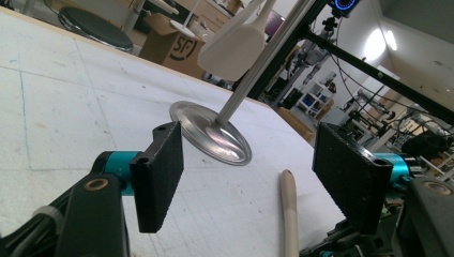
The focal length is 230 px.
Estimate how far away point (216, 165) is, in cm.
29.4
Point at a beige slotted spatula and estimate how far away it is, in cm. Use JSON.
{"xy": [229, 55], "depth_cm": 34.8}
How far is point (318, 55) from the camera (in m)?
3.280
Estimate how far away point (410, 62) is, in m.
4.418
